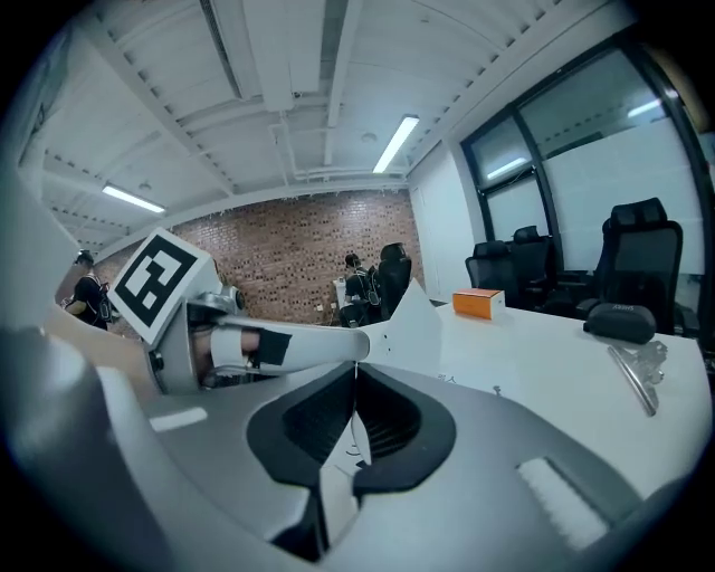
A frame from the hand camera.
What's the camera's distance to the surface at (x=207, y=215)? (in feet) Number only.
7.9

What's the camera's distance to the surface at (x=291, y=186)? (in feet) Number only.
8.7

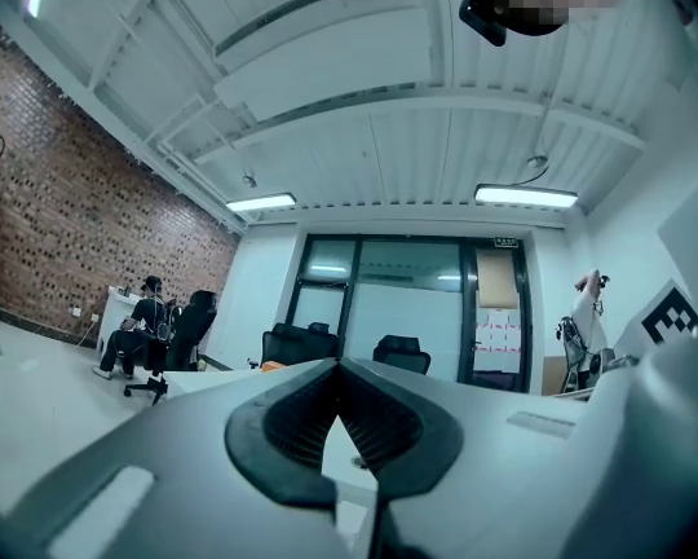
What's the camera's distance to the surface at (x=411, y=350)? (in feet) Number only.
5.4

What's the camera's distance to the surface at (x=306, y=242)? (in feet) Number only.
11.0

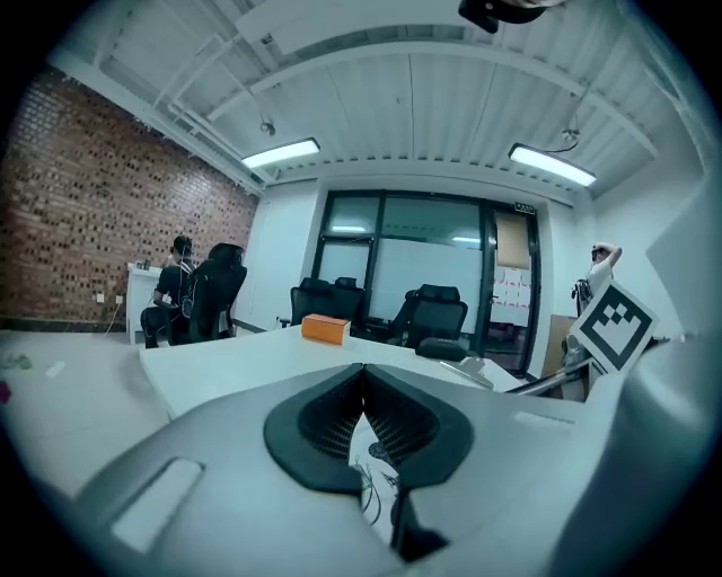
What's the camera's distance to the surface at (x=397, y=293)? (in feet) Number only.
7.8

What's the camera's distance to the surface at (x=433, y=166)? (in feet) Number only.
6.6

